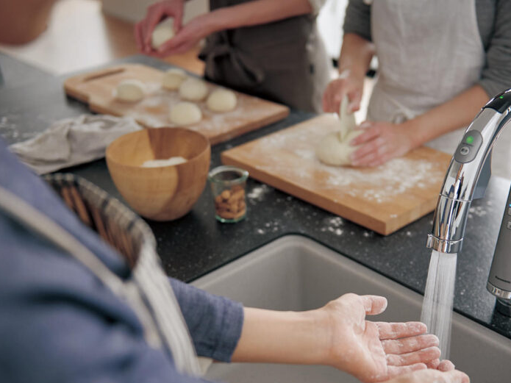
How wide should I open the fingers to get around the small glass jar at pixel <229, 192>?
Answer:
0.2 ft
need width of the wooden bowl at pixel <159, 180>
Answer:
0.6 ft
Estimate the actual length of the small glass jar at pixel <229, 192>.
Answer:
0.3 ft
